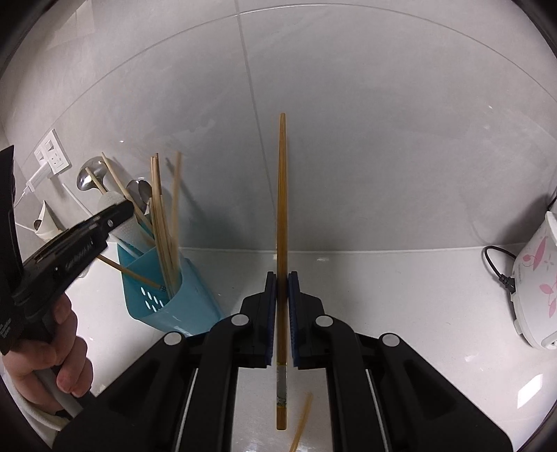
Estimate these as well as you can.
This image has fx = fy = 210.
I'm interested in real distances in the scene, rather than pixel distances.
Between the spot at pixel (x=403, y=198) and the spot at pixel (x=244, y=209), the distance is 22 centimeters.
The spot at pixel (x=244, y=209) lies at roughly 30 centimeters from the camera.
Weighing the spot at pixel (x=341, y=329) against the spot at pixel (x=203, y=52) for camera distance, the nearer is the spot at pixel (x=341, y=329).
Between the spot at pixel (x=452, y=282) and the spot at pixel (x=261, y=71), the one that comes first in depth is the spot at pixel (x=261, y=71).
